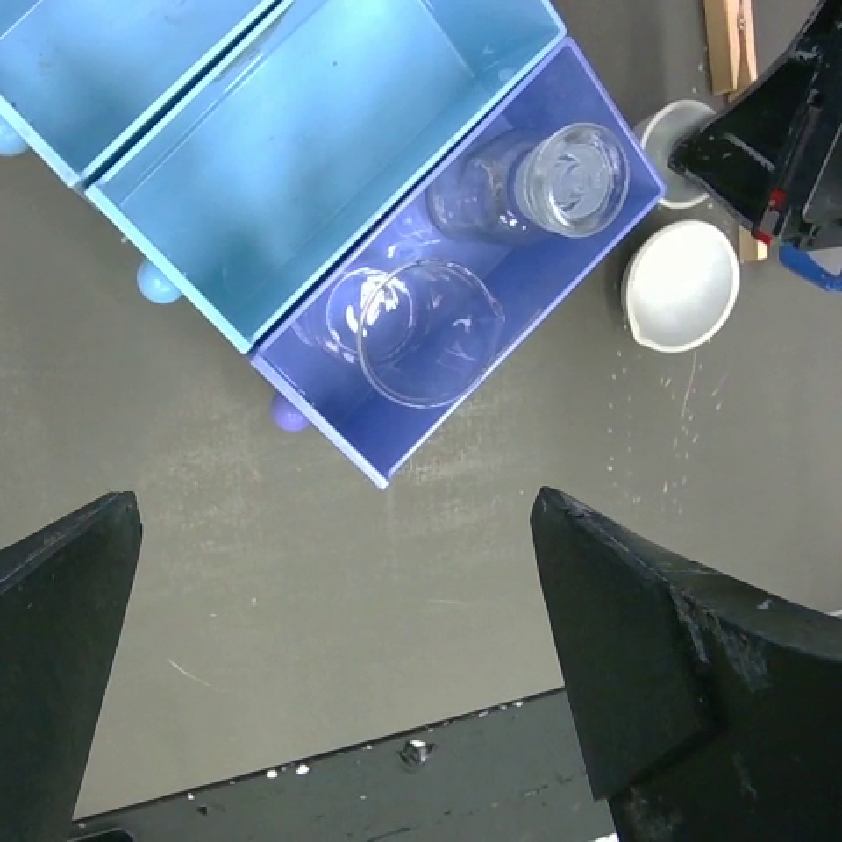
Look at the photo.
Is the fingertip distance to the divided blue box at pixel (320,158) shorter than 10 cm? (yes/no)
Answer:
no
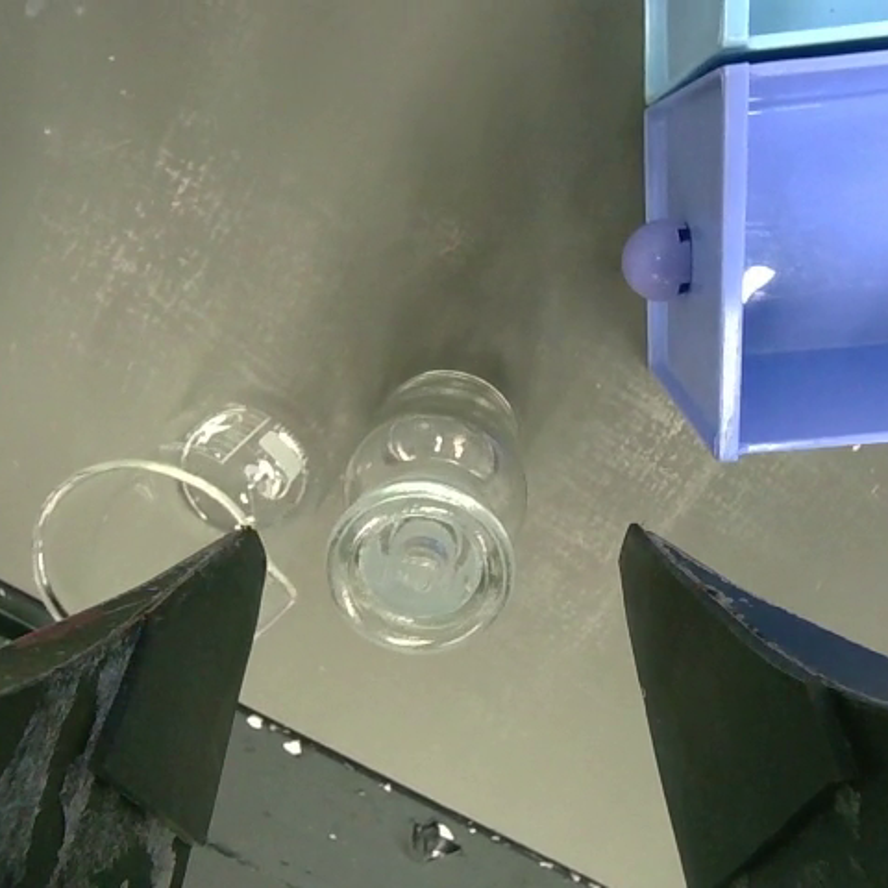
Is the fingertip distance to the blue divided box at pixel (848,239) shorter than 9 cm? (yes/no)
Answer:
no
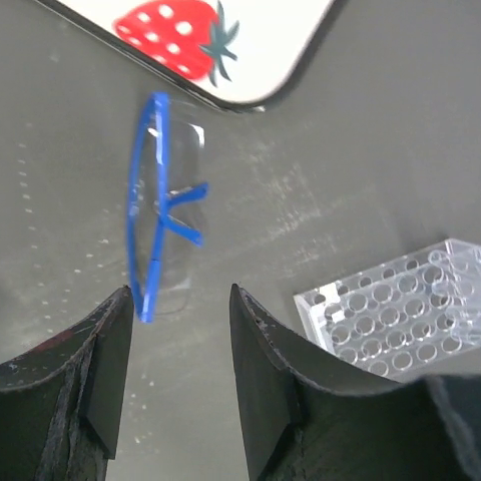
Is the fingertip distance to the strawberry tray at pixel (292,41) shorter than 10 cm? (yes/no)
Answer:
no
